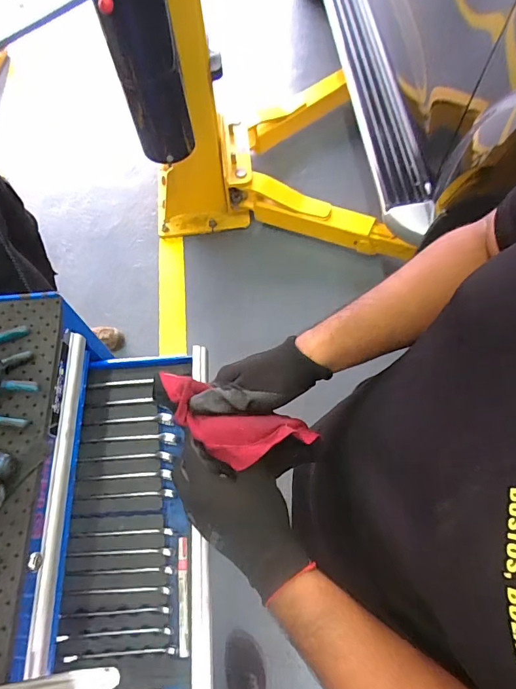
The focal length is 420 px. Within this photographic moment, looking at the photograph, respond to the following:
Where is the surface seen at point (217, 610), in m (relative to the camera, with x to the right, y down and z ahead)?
(-0.122, 0.776, 1.189)

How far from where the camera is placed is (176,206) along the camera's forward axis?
1.77 metres

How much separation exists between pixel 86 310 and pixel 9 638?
4.384 feet

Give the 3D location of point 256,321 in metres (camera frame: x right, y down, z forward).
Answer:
(-0.011, -0.091, 1.802)

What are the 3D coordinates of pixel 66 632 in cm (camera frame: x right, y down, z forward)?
(-25.7, 38.5, 53.8)

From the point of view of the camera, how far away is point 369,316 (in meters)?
0.42

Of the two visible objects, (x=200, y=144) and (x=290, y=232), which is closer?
(x=200, y=144)

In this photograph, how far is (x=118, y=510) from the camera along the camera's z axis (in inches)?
23.67

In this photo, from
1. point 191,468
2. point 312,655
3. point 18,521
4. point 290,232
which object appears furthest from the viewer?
point 290,232

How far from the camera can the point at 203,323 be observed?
1.75m

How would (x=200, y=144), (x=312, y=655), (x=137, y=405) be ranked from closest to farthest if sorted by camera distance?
(x=312, y=655) < (x=137, y=405) < (x=200, y=144)

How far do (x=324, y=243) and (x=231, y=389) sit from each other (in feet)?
4.96

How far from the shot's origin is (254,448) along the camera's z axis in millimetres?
375

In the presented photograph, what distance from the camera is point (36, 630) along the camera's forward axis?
45.0cm

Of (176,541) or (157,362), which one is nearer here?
(176,541)

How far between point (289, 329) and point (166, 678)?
1.43 meters

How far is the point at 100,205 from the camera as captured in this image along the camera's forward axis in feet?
6.01

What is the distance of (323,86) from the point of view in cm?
192.4

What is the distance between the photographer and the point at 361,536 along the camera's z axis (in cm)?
34.3

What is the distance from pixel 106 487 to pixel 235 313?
1.22m

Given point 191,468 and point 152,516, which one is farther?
point 152,516

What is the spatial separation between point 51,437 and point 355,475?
1.233 feet

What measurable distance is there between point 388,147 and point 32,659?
62.18 inches
